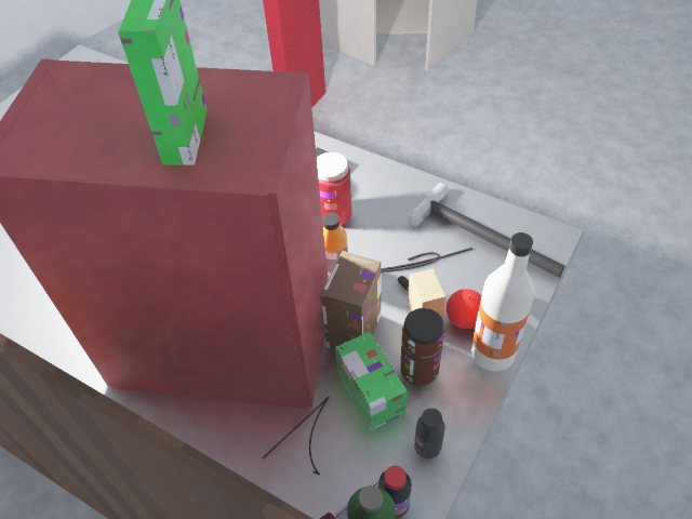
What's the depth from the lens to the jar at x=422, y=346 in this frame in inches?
The jar at x=422, y=346 appears at a camera distance of 41.1 inches.
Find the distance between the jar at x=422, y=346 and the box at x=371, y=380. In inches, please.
Measured in 3D, the distance from the jar at x=422, y=346 to the box at x=371, y=380 is 3.8 inches.
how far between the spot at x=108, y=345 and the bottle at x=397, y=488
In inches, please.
The distance from the spot at x=108, y=345 to the bottle at x=397, y=488 is 19.0 inches.
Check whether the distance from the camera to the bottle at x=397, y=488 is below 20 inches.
No.
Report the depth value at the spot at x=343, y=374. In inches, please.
In this image, the depth of the spot at x=343, y=374 is roughly 44.7 inches.
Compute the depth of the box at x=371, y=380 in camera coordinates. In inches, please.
Measured from the camera, the box at x=371, y=380 is 42.0 inches away.
